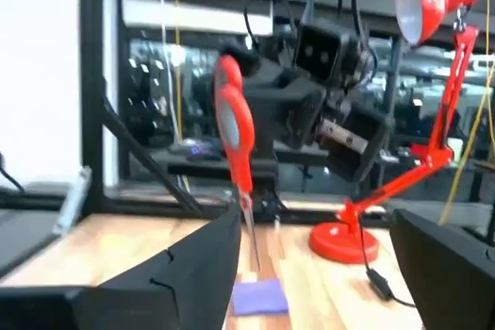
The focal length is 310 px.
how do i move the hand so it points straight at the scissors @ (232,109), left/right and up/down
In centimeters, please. 4.5 centimeters to the left / 2.6 centimeters up
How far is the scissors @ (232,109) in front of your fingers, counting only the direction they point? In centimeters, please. around 8.3 centimeters
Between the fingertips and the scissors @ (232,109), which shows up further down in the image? the fingertips
